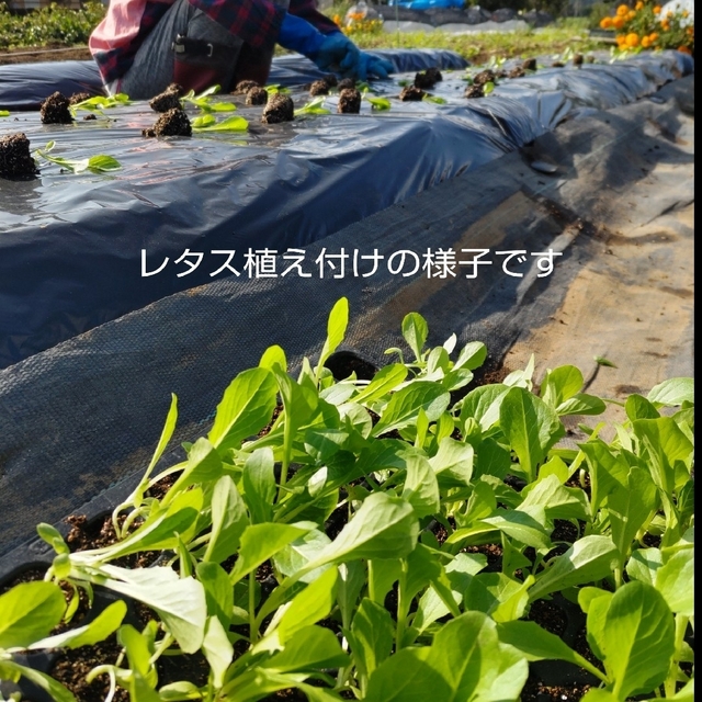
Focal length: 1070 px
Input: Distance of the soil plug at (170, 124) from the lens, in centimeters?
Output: About 98.5 centimeters.
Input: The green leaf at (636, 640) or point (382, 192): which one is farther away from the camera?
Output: Point (382, 192).
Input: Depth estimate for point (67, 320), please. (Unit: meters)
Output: About 0.647 meters.
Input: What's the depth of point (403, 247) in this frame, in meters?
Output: About 0.914 meters.
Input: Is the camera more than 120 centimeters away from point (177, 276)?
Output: Nope.
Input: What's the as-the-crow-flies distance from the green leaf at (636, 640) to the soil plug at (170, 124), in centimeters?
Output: About 70.0 centimeters.
